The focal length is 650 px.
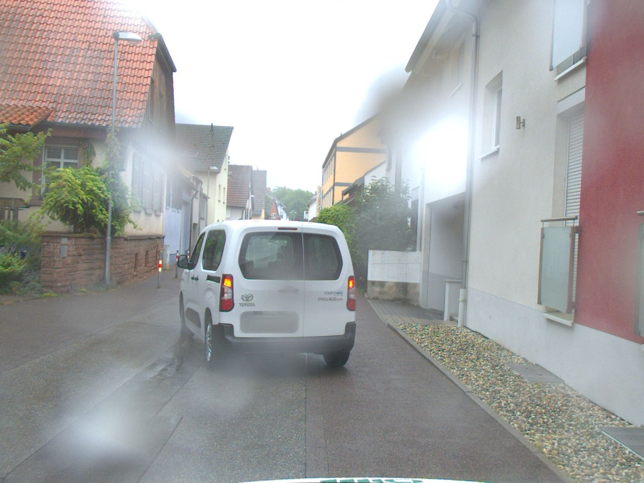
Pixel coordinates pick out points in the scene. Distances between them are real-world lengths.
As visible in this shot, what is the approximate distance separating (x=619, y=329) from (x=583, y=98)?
2734mm

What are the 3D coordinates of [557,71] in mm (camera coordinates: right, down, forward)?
(3043, -2097, 8306)

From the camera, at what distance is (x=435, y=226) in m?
18.3

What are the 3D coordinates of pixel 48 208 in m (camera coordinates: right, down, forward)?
(-6.41, -0.74, 15.41)

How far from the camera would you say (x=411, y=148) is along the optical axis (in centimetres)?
2237

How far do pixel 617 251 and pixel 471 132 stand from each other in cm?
651

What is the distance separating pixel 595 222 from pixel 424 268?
37.9ft

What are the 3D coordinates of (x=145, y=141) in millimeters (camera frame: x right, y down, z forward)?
(-5561, -3016, 20649)

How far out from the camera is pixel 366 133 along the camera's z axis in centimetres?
5318

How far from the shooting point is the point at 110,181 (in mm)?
16877

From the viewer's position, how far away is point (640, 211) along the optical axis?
19.6 ft

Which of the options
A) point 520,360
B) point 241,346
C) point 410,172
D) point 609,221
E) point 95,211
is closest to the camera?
point 609,221

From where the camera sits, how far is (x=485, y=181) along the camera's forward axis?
11797 mm

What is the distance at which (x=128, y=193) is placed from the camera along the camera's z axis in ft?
58.2

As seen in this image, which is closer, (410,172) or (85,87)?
(85,87)

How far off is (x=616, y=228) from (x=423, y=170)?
40.8 feet

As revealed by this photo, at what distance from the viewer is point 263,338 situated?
24.2ft

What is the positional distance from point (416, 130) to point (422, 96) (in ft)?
4.44

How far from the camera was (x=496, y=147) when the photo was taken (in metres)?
11.9

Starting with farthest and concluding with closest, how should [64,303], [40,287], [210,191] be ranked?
[210,191] > [40,287] > [64,303]

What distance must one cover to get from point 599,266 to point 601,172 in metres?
0.97

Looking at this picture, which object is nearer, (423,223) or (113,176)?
(113,176)

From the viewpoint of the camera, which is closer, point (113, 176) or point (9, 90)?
point (113, 176)
